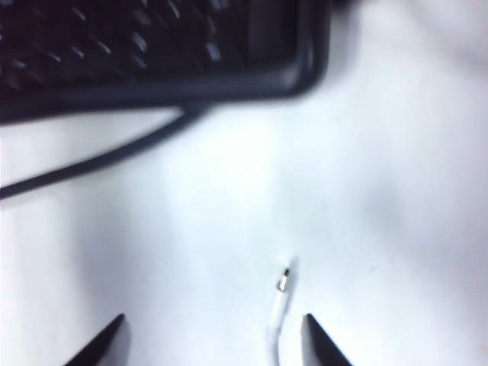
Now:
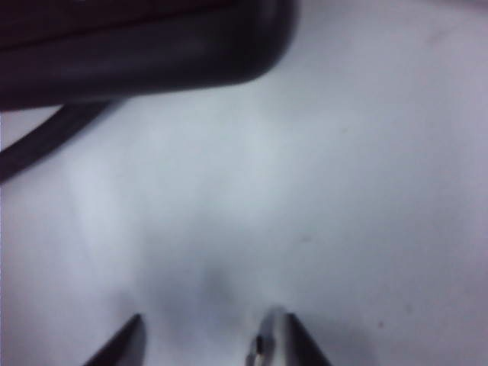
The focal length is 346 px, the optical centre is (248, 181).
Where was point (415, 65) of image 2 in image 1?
[413, 96]
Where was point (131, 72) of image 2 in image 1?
[231, 91]
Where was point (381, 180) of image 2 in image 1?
[383, 171]
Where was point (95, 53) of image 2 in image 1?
[213, 80]
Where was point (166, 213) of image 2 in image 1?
[238, 182]
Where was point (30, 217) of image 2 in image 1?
[151, 178]
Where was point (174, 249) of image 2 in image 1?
[241, 207]
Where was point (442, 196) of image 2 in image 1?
[424, 185]
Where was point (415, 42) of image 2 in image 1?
[414, 81]
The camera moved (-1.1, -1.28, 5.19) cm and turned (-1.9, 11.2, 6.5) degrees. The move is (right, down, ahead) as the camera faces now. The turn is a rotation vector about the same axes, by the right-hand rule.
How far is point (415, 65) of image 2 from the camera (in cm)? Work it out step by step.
Match in image 1: (413, 96)
Lens distortion: small
Without the rotation = (413, 96) rotated by (1.9, -11.2, -6.5) degrees = (327, 76)
Disparity in x = 327 − 415 = -88 px
Pixels from centre = 327 − 248 = 79 px
Depth = (focal length × move right − pixels from centre × move ahead) / disparity = (346 × (-1.1) − 79 × 5.19) / (-88) = (-380.6 − 410.01) / (-88) = -790.61 / (-88) = 9.0 cm
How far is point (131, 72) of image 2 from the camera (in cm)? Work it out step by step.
Match in image 1: (231, 91)
Lens distortion: small
Without the rotation = (231, 91) rotated by (1.9, -11.2, -6.5) degrees = (150, 82)
Disparity in x = 150 − 131 = 19 px
Pixels from centre = 150 − 248 = -98 px
Depth = (focal length × move right − pixels from centre × move ahead) / disparity = (346 × (-1.1) − (-98) × 5.19) / 19 = (-380.6 − (-508.62)) / 19 = 128.02 / 19 = 6.7 cm
